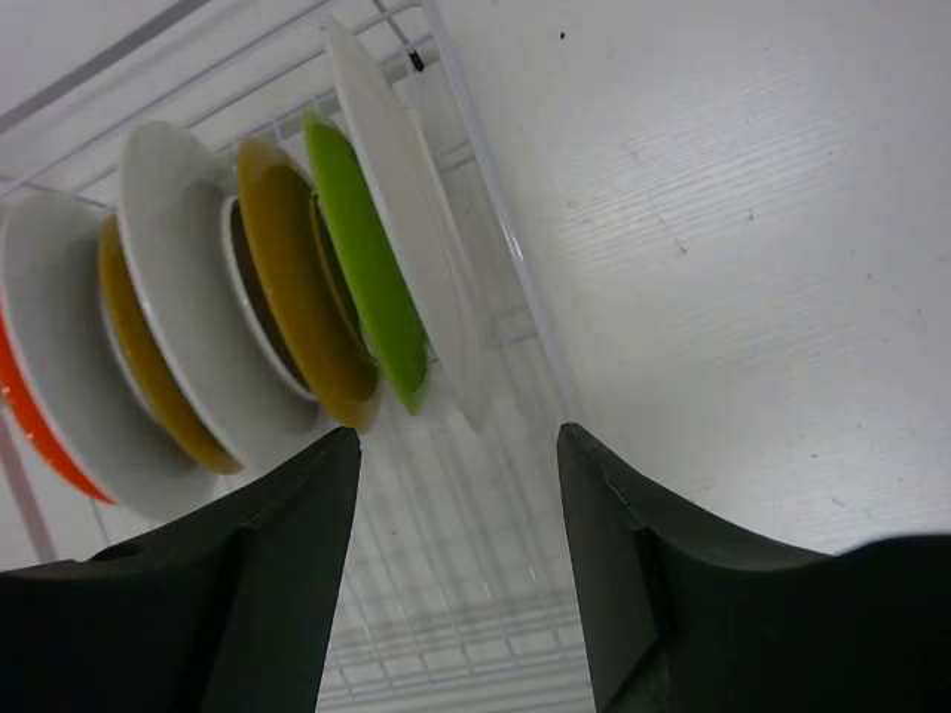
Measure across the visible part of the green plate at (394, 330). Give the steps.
Actual size ≈ 13.0 cm
Edge pixels: (308, 111), (421, 400)
Apparent size = sqrt((421 - 308)^2 + (400 - 111)^2) = 310 px
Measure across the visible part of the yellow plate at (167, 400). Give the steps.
Actual size ≈ 11.0 cm
Edge pixels: (98, 244), (211, 470)
Apparent size = sqrt((211 - 98)^2 + (470 - 244)^2) = 253 px
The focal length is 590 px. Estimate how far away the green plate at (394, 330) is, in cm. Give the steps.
Distance = focal length * actual size / apparent size = 590 * 13.0 / 310 = 24.7 cm
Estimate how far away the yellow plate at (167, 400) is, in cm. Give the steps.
Distance = focal length * actual size / apparent size = 590 * 11.0 / 253 = 25.7 cm
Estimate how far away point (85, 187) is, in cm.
40.0
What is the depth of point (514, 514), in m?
0.361
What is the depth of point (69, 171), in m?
0.404
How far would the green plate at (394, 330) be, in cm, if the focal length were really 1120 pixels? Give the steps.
Distance = focal length * actual size / apparent size = 1120 * 13.0 / 310 = 47.0 cm
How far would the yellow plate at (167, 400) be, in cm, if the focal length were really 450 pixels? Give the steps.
Distance = focal length * actual size / apparent size = 450 * 11.0 / 253 = 19.6 cm
